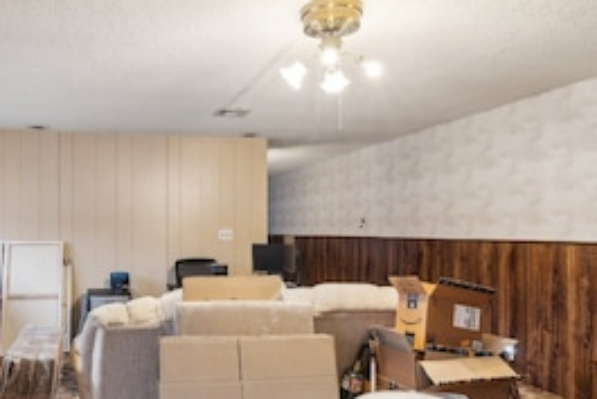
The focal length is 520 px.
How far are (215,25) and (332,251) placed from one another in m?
5.32

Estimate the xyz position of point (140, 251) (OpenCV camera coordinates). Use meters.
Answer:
(-1.94, 0.63, 6.02)

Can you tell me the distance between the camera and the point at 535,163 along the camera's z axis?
15.5ft

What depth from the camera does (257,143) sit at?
6579 millimetres

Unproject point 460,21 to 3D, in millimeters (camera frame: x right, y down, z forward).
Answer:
(808, -936, 3061)

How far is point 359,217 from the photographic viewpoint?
7243mm

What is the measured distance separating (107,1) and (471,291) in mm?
2400

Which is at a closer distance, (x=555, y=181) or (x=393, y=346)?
(x=393, y=346)

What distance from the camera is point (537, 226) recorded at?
4.68 meters

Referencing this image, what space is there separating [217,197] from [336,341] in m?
3.90

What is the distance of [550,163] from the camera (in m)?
4.59

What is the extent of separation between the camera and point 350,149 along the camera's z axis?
737cm

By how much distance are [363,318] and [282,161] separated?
5803 mm

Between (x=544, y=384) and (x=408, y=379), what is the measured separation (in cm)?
244

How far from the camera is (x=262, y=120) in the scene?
17.9 feet

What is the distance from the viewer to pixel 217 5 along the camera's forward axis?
264 cm

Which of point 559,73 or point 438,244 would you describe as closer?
point 559,73

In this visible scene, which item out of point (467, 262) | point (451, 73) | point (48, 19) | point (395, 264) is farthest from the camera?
point (395, 264)

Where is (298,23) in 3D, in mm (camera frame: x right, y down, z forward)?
(-42, -946, 2951)

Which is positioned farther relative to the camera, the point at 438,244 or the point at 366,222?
the point at 366,222

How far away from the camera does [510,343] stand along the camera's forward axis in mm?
3019

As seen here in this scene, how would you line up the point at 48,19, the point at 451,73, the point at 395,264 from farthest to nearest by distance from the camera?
the point at 395,264, the point at 451,73, the point at 48,19

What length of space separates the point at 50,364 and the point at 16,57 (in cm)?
204
